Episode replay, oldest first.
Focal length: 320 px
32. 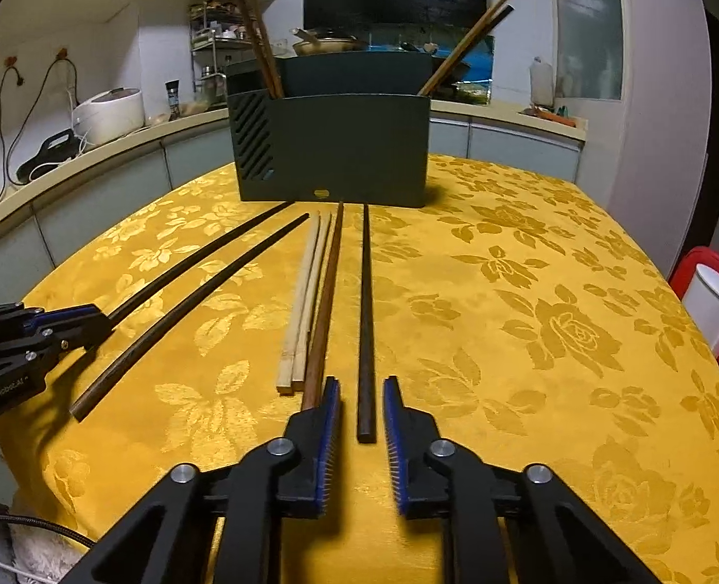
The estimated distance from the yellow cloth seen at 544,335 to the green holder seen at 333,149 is 247 millimeters.
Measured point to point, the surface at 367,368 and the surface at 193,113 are 1419 millimeters apart.
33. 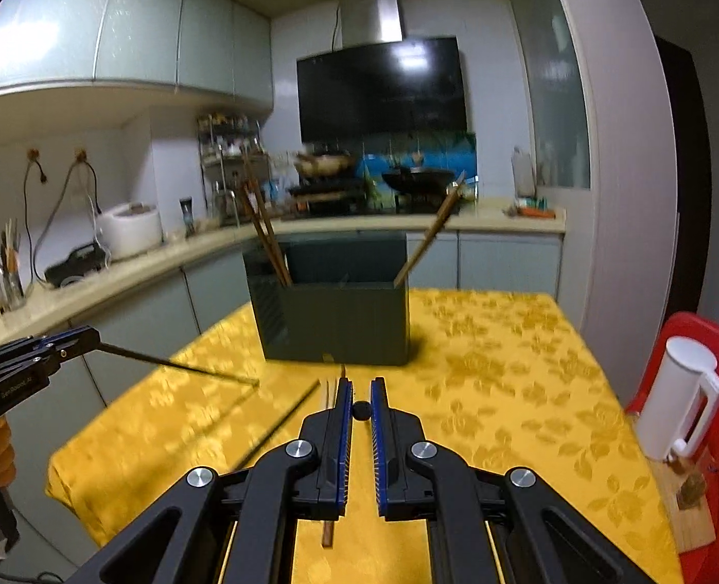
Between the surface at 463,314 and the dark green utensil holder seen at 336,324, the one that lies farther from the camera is the surface at 463,314.
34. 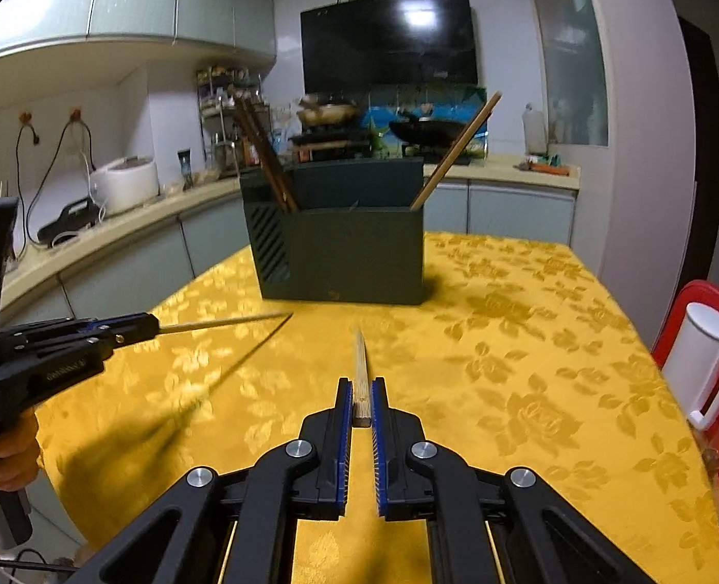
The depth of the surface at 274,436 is 208 millimeters.
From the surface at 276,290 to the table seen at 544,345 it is 323 millimeters.
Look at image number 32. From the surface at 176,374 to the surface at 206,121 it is 1007 millimeters.
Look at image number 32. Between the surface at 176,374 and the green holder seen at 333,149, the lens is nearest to the surface at 176,374.
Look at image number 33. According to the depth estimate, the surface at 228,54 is 1178 millimeters from the camera.
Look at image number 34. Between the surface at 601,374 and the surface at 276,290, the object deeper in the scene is the surface at 276,290.
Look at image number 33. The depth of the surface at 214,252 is 1049 millimeters.
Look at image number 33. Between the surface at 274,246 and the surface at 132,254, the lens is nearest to the surface at 274,246.
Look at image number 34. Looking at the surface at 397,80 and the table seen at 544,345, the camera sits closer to the table seen at 544,345.
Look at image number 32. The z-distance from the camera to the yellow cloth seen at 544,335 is 158 millimeters.
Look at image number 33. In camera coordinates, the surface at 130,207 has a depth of 967 millimeters.
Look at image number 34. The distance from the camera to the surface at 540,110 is 1169 millimeters.
